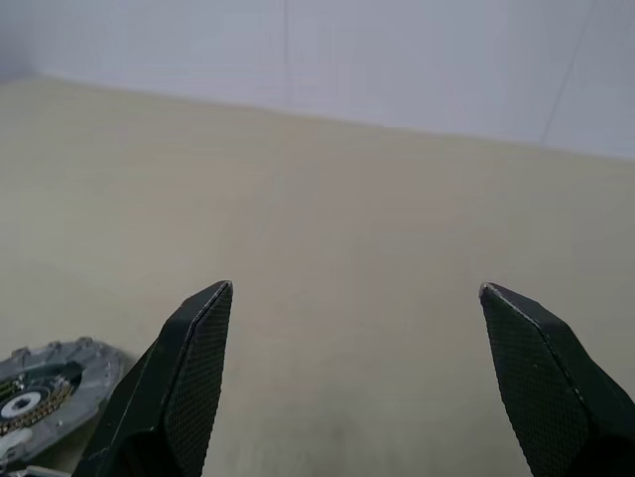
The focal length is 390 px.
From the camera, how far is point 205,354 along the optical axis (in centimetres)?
8.1

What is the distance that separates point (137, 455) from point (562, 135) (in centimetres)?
58.4

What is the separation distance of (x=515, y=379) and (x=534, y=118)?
51.4cm

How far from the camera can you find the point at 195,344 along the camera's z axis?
7.6 cm

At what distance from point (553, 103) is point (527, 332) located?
1.689 feet

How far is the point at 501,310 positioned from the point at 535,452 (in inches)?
1.17

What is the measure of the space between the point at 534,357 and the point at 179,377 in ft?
0.22

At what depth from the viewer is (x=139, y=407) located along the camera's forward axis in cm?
6.3

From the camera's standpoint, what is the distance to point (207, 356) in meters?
0.08

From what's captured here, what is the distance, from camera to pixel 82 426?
16.0 centimetres

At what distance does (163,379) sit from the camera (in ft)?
0.22

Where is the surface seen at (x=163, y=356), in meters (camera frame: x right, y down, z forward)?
(-0.028, 0.022, 0.072)

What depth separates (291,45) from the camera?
0.56 meters

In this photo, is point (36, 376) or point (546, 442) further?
point (36, 376)

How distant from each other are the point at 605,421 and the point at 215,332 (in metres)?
0.07

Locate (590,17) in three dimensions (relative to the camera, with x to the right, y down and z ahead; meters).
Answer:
(0.310, -0.247, 0.435)

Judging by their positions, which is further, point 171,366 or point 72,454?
point 72,454

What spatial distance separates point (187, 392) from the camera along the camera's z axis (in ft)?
0.23

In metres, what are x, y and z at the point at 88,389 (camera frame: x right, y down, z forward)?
(-0.099, 0.066, 0.170)

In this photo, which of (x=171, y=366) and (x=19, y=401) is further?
(x=19, y=401)

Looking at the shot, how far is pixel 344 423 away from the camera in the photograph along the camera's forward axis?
0.529ft
